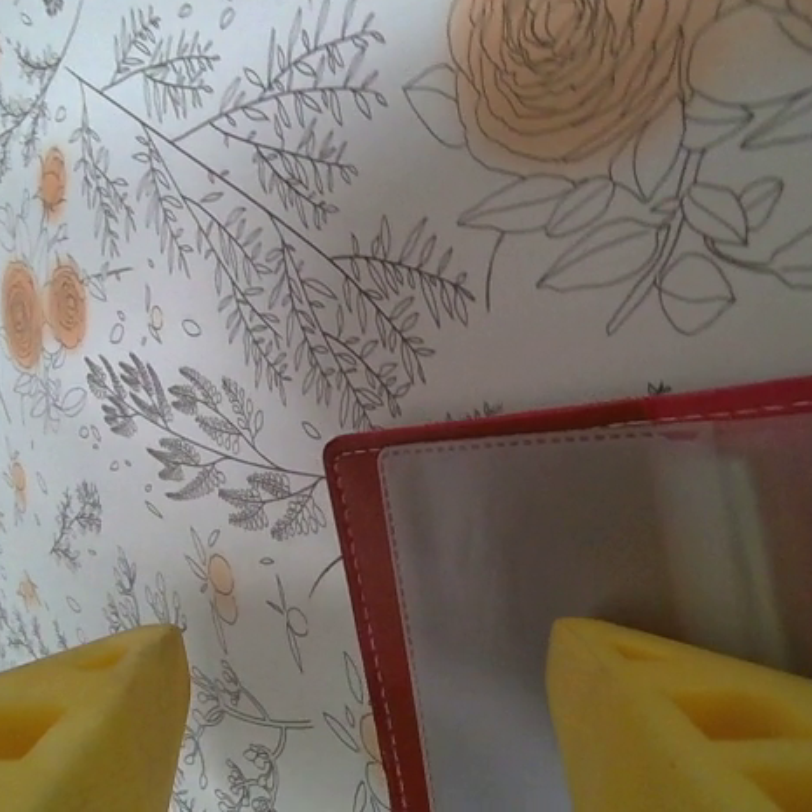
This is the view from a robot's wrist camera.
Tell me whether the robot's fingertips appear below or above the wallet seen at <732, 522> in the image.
below
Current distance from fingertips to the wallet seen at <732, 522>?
50 millimetres
